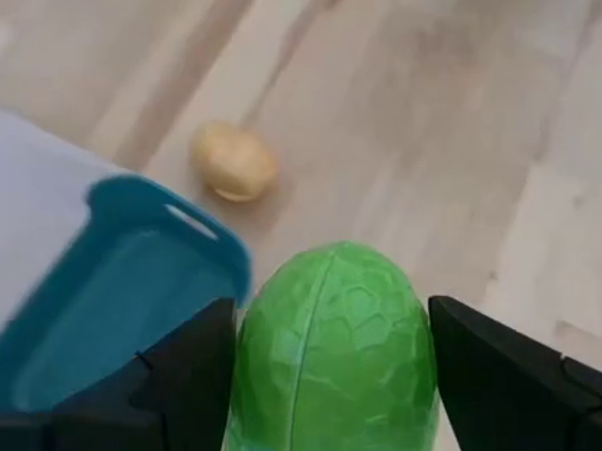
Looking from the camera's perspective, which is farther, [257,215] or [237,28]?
[237,28]

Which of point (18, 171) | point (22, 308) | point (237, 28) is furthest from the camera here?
point (237, 28)

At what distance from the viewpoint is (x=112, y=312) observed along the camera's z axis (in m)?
0.267

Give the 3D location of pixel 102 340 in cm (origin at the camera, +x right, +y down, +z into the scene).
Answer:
(-11.4, 6.6, 26.2)

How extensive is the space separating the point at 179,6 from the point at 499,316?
309 mm

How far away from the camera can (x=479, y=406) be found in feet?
0.267

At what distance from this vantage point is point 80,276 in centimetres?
26.1

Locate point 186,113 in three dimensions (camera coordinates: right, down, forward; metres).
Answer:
(-0.078, -0.076, 0.317)

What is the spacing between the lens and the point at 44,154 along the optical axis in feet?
0.916

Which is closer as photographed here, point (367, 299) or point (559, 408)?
point (559, 408)

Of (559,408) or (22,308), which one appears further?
(22,308)

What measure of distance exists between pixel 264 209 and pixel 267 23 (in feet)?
0.477

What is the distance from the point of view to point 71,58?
0.324 metres

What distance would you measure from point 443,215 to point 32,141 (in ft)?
0.864

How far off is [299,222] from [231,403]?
0.214m

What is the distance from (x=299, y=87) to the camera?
13.03 inches

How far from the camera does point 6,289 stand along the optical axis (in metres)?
0.254

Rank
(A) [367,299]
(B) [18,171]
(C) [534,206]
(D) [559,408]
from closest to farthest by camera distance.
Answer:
(D) [559,408] → (A) [367,299] → (B) [18,171] → (C) [534,206]

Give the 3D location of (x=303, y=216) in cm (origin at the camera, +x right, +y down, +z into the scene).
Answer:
(0.2, -0.5, 30.1)

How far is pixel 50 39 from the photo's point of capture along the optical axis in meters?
0.328

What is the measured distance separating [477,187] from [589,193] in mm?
77

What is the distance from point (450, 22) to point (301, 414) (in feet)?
1.156

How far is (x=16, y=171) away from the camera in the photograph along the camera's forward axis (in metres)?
0.275
